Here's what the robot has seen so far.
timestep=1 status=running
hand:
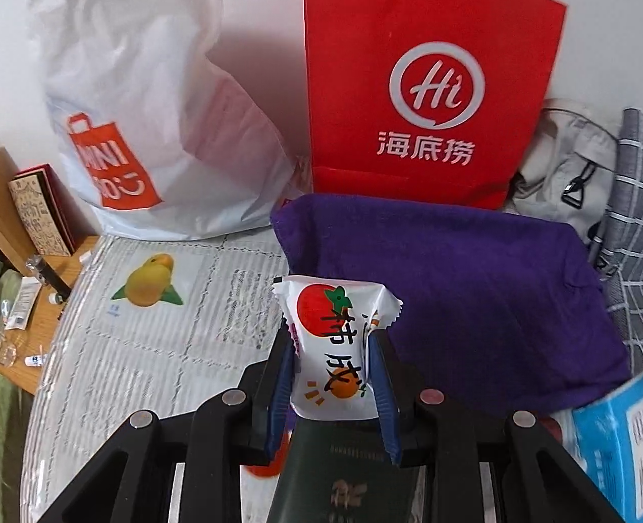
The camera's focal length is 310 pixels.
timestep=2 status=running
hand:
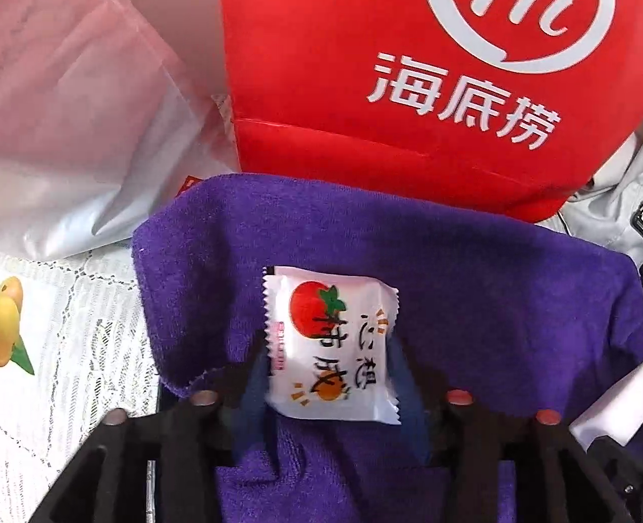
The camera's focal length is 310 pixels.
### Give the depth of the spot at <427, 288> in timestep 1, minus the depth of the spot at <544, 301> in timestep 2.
11.0cm

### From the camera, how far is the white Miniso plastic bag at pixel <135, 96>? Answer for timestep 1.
about 16.0cm

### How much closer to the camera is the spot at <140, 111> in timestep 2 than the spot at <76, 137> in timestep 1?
6.4cm

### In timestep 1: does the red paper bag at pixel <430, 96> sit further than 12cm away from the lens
yes

